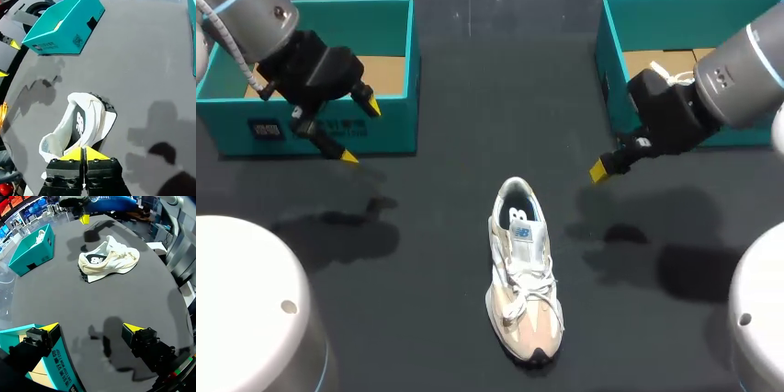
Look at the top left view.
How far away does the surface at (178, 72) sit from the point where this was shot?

Around 252 millimeters.

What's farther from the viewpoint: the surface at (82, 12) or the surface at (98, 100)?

The surface at (82, 12).

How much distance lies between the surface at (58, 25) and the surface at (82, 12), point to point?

Around 361 millimeters.

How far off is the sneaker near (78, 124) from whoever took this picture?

Around 263 millimeters.

